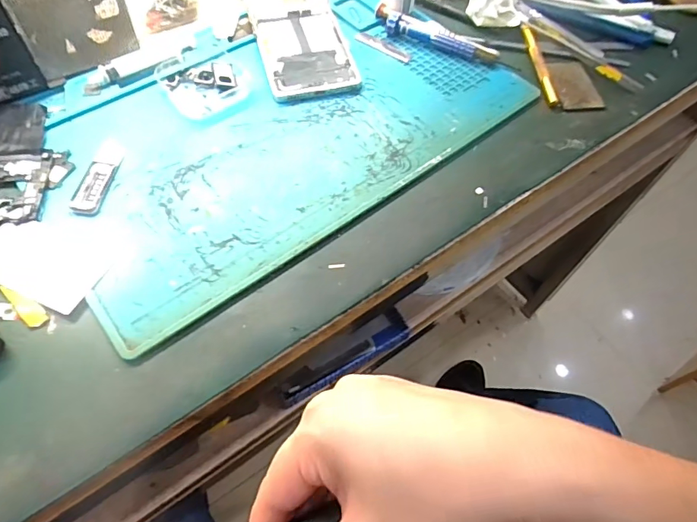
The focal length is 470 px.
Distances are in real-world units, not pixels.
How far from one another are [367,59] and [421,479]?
14.29 inches

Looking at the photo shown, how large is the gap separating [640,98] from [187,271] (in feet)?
1.32

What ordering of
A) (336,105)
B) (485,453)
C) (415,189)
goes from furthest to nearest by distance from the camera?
(336,105)
(415,189)
(485,453)

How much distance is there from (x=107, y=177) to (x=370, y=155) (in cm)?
19.2

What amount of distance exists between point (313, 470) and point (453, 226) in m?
0.20

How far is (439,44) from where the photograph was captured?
425 mm

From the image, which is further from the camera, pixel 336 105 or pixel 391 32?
pixel 391 32

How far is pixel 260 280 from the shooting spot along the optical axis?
0.30 meters

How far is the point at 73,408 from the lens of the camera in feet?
0.84

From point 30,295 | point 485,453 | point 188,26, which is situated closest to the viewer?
point 485,453

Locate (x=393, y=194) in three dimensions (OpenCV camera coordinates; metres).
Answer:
(0.033, -0.048, 0.343)

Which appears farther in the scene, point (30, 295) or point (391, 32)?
point (391, 32)

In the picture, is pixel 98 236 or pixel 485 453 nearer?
pixel 485 453

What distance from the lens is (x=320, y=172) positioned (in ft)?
1.15

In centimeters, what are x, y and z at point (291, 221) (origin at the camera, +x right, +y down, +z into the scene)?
(-3.9, -2.7, 32.6)

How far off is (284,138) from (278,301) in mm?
141

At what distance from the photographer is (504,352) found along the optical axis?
3.658 feet

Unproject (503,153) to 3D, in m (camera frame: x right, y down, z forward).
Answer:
(0.120, -0.084, 0.368)

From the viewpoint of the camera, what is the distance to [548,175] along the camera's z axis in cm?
35.9

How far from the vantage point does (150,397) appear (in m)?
0.26

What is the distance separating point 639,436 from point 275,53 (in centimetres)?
125.8

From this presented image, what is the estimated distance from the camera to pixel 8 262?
30.0cm

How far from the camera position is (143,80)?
0.39 metres
